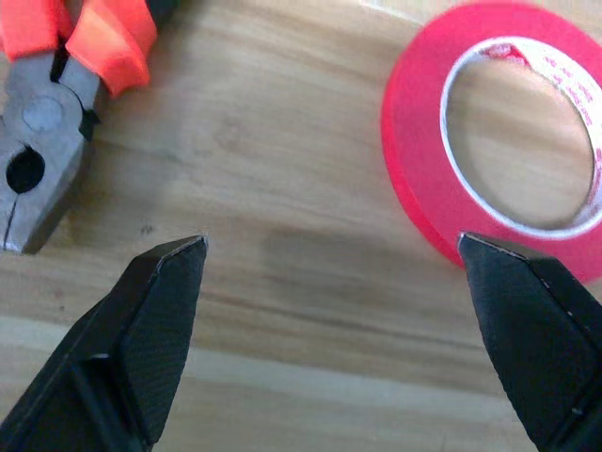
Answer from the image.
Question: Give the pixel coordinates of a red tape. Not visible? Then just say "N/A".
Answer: (508, 141)

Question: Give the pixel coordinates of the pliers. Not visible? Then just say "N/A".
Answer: (56, 104)

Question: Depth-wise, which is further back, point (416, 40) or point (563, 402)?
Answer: Point (416, 40)

